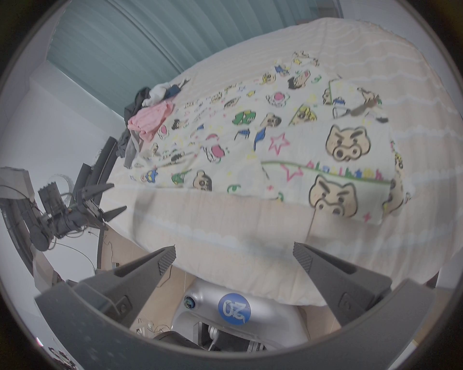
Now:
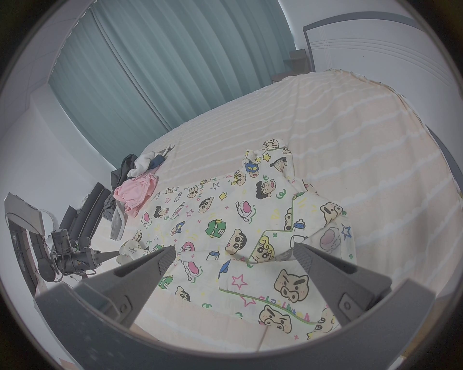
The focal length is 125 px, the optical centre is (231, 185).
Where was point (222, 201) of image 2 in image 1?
[250, 97]
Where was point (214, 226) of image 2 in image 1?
[242, 116]
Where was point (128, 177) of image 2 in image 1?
[143, 106]
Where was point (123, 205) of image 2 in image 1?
[137, 134]
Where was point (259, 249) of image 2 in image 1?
[300, 116]
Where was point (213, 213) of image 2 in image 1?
[241, 107]
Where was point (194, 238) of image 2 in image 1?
[219, 130]
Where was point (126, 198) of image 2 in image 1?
[141, 125]
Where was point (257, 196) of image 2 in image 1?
[289, 87]
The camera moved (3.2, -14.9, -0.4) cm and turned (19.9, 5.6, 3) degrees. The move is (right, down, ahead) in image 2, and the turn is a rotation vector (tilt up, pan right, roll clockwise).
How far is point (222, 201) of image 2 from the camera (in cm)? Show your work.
Match in image 1: (250, 97)
Lens distortion: too large to triangulate
Estimated depth ~ 31.2 cm
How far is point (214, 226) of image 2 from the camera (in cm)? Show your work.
Match in image 1: (242, 116)
Lens distortion: too large to triangulate
Estimated depth ~ 28.1 cm
